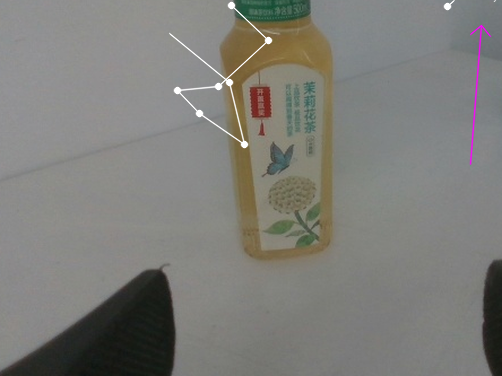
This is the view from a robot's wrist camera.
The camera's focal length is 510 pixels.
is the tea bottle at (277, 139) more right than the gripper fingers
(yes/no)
no

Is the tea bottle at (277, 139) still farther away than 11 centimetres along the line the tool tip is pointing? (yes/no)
yes

